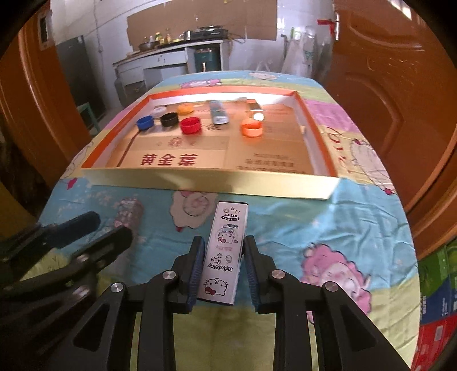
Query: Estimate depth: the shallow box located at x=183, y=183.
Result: Approx. 6.6 in
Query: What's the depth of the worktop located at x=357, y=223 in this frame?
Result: Approx. 5.5 in
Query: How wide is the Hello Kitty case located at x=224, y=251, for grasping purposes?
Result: Approx. 0.9 in
